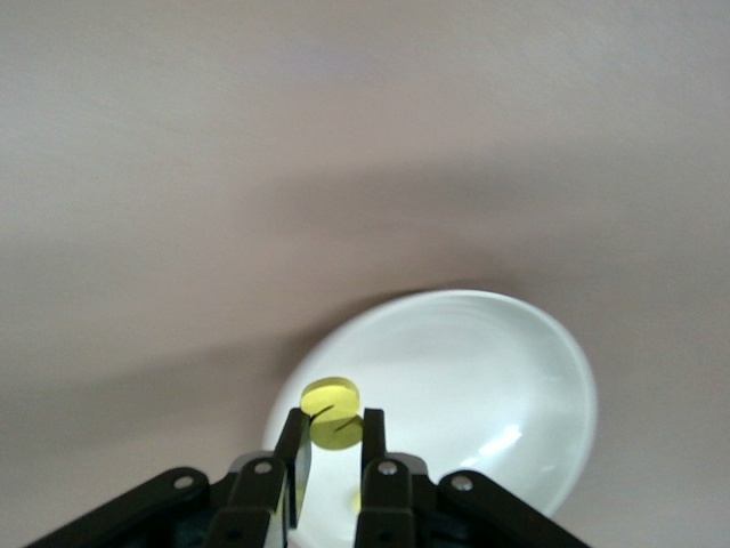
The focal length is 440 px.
1. Is it more than 10 cm from the camera to the beige plate at 480,377?
Yes.
2. farther from camera: the surface at 686,223 than the surface at 15,322?
Yes.
3. Would the surface at 286,81 be more than 9 cm from the camera in this shot?
Yes.
4. Estimate the real-world distance between the beige plate at 480,377 and the surface at 15,322. Roughly is fine.
26 cm.
5. Give the depth of the surface at 543,288 relative to the camera. Roughly is fine.
27 cm.
6. Camera distance of the surface at 238,262? Roughly is fine.
23 cm.
7. the depth at the surface at 573,45? Roughly is fine.
23 cm.
8. Find the depth of the surface at 216,349. Roughly is fine.
24 cm.
